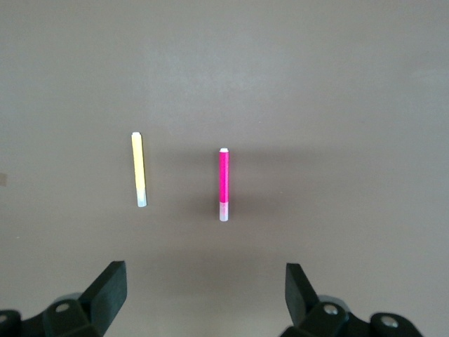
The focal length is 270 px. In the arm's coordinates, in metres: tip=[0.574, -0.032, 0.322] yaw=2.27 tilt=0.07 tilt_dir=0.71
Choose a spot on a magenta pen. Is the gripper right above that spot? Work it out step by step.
Magenta pen: pixel (224, 184)
Going straight down, the gripper lands at: (218, 170)
Offset right in the image ≈ 0.012 m
Offset up in the image ≈ -0.025 m
Image right, in the arm's axes = (cos(yaw), sin(yaw)) = (cos(2.27), sin(2.27)) = (-0.644, 0.765)
Image up, in the arm's axes = (-sin(yaw), cos(yaw)) = (-0.765, -0.644)
Move = offset right × image right + offset up × image up = 0.012 × (-0.644, 0.765) + (-0.025) × (-0.765, -0.644) = (0.011, 0.025) m
Goal = tip + move = (0.574, -0.032) + (0.011, 0.025) = (0.585, -0.007) m
Distance to move = √(0.011² + 0.025²) = 0.027 m
Lined up (within 0.02 m)? 0.027 ≥ 0.02, so no
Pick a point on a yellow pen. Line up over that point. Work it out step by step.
Yellow pen: pixel (138, 170)
Going straight down, the gripper lands at: (218, 170)
Offset right in the image ≈ -0.140 m
Offset up in the image ≈ 0.003 m
Image right, in the arm's axes = (cos(yaw), sin(yaw)) = (cos(2.27), sin(2.27)) = (-0.644, 0.765)
Image up, in the arm's axes = (-sin(yaw), cos(yaw)) = (-0.765, -0.644)
Move = offset right × image right + offset up × image up = -0.140 × (-0.644, 0.765) + 0.003 × (-0.765, -0.644) = (0.088, -0.109) m
Goal = tip + move = (0.574, -0.032) + (0.088, -0.109) = (0.662, -0.141) m
Distance to move = √(0.088² + (-0.109)²) = 0.140 m
Lined up before the move (within 0.02 m)? 0.140 ≥ 0.02, so no
